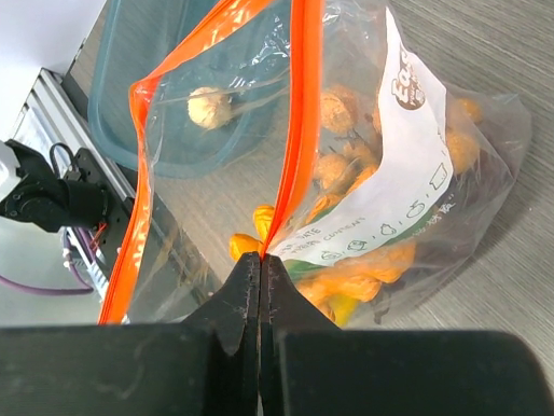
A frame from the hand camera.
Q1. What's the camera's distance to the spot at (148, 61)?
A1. 50.8 centimeters.

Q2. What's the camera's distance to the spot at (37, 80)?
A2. 71.7 centimeters.

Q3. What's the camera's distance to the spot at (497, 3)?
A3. 33.3 centimeters.

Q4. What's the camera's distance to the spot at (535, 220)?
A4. 30.5 centimeters.

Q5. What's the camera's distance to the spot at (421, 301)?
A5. 34.3 centimeters.

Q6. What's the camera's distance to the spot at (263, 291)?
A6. 10.6 centimeters.

